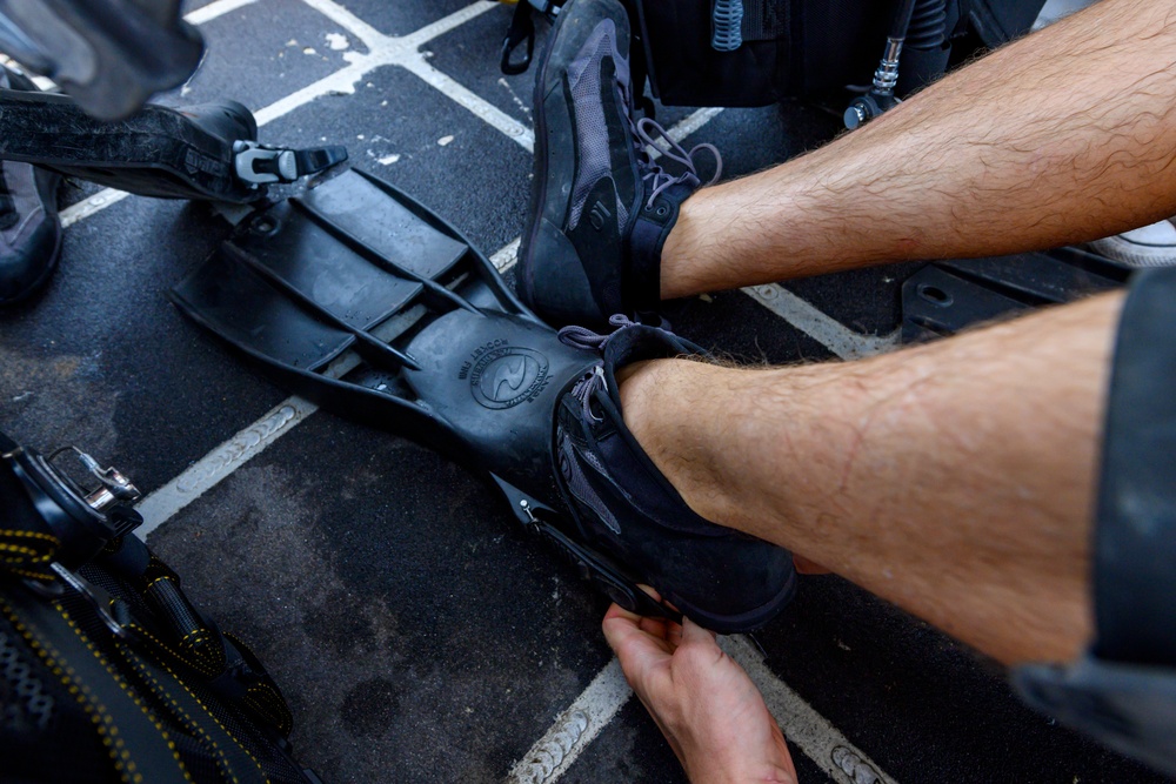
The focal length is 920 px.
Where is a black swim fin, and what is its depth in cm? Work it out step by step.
Position in the image: (405, 342)
Opposite edges: (246, 219), (673, 614)
Apparent size = √((673 − 246)² + (614 − 219)²) = 582 px
Real size ≈ 46.0 cm
Depth = focal length × real size ÷ apparent size = 920 × 46.0 ÷ 582 = 72.7 cm
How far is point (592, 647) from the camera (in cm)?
63.1
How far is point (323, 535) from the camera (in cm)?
67.6
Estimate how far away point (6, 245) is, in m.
0.763
